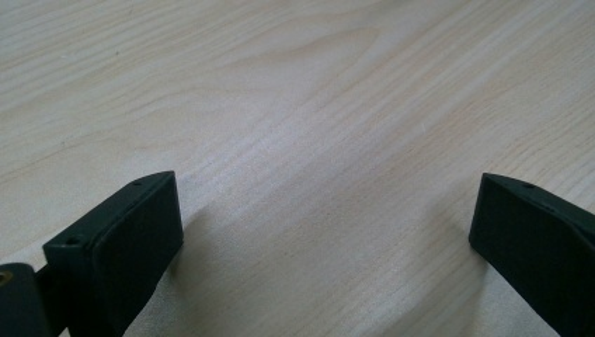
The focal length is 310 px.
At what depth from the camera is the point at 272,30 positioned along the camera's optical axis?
14.3 cm

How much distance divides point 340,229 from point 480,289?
0.151 ft

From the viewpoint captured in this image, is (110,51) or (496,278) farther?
(110,51)

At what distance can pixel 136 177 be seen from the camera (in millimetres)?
109

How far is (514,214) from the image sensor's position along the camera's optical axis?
0.063 metres

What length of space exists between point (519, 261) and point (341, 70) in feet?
0.316

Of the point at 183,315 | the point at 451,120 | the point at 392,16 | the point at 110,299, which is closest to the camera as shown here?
the point at 110,299

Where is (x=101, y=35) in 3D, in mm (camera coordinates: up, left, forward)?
(62, 92, 142)

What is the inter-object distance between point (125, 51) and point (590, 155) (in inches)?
7.69

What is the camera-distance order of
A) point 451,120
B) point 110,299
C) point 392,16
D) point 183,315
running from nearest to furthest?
point 110,299
point 183,315
point 451,120
point 392,16

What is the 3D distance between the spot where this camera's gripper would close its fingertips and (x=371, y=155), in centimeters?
2.2

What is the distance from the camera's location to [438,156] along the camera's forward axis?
0.372 ft

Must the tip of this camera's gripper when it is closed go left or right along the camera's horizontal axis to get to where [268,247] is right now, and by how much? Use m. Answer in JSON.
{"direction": "left", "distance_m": 0.019}

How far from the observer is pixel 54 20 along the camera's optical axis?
0.480 ft

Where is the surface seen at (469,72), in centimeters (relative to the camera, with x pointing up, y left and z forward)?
(4.2, -7.5, 13.2)

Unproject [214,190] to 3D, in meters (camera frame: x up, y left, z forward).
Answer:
(-0.008, 0.029, 0.107)

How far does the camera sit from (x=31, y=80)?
0.425ft

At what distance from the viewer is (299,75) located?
13.1 centimetres

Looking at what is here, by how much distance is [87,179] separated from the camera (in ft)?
0.358

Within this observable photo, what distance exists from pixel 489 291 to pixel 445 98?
74mm

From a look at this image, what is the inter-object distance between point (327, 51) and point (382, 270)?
0.095 m

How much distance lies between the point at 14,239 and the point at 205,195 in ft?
0.206

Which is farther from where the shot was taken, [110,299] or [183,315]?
[183,315]

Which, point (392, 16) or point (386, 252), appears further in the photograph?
point (392, 16)

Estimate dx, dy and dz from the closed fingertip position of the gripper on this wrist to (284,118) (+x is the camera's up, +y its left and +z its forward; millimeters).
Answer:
(27, 15, 7)

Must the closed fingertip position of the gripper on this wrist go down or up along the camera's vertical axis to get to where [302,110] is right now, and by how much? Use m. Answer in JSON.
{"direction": "up", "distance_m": 0.031}

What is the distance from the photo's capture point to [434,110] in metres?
0.123
